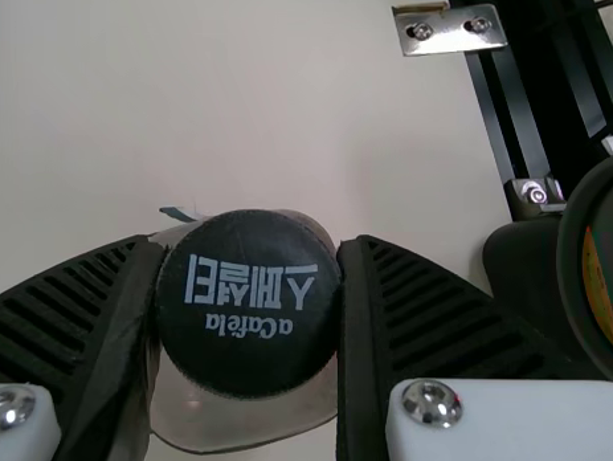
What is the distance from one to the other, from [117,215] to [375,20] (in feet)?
0.657

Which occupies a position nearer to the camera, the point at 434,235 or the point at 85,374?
the point at 85,374

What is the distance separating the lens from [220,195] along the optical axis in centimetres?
28.7

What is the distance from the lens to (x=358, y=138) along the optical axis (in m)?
0.303

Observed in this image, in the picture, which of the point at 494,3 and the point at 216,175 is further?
the point at 494,3

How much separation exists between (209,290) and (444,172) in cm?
22.4

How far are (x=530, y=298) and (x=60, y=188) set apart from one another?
0.253 metres

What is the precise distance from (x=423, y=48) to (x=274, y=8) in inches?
3.85

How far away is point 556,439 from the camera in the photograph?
6.6 centimetres

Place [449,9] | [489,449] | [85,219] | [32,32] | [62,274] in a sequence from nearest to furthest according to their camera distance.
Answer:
[489,449] < [62,274] < [85,219] < [32,32] < [449,9]

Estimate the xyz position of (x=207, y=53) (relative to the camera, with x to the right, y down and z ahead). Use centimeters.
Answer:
(-6.1, -10.9, 31.0)

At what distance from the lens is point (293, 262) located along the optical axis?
0.109 m

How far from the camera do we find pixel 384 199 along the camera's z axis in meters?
0.294

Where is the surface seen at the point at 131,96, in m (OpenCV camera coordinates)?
(-0.104, -0.080, 0.298)

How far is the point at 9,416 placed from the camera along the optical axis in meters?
0.065

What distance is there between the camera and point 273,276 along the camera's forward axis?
0.108 metres

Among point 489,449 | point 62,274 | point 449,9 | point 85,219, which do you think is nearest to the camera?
point 489,449

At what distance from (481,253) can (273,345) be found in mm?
212

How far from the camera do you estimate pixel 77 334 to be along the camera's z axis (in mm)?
90

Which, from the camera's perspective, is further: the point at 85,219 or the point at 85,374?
the point at 85,219

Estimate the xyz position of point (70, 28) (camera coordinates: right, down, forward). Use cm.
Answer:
(-14.6, -12.5, 30.7)

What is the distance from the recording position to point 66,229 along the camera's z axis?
0.904 feet

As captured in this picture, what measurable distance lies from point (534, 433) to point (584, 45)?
341mm
